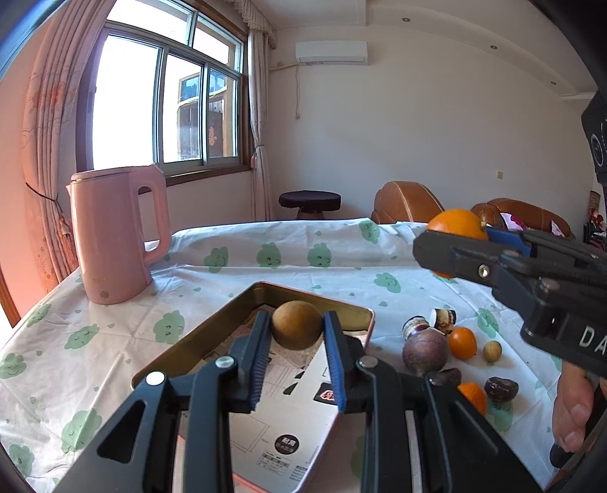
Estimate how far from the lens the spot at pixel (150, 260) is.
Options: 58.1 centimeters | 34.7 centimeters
34.7 centimeters
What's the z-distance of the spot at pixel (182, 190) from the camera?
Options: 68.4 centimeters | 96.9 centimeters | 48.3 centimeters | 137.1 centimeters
137.1 centimeters
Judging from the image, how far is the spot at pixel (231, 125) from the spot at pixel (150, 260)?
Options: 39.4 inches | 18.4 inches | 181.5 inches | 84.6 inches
84.6 inches
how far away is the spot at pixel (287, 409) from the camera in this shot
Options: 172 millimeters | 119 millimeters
172 millimeters
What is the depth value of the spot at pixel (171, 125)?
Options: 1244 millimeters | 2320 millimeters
1244 millimeters
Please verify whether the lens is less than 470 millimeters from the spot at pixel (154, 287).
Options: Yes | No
Yes
